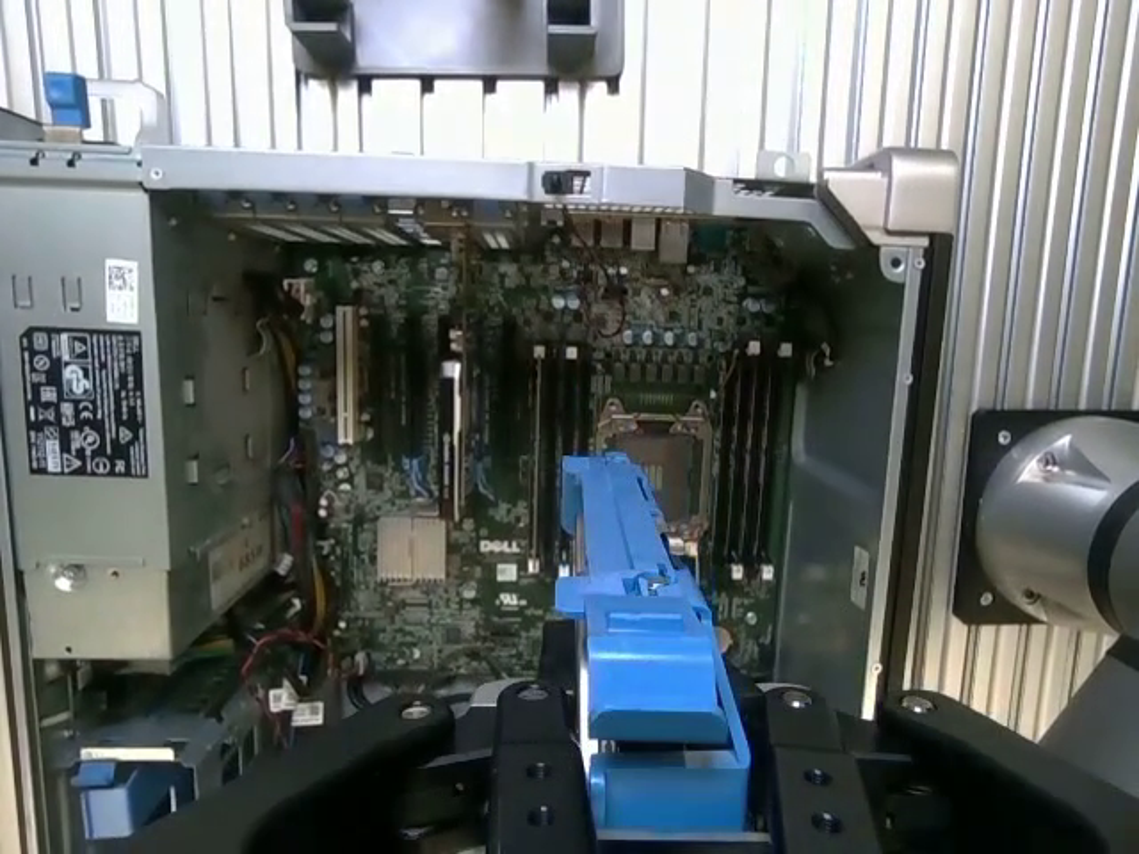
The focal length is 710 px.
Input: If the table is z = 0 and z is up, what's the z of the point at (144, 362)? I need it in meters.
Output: 0.149 m
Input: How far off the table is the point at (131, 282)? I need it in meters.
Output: 0.152 m
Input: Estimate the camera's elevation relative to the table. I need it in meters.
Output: 0.460 m
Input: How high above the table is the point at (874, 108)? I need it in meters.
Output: 0.000 m
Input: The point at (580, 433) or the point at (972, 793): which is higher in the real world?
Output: the point at (972, 793)
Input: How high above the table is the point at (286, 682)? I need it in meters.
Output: 0.032 m
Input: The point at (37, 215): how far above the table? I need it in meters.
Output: 0.157 m
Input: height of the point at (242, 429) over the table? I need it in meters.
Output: 0.062 m
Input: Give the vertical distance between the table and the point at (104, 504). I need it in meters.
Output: 0.142 m
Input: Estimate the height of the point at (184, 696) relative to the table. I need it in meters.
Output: 0.071 m
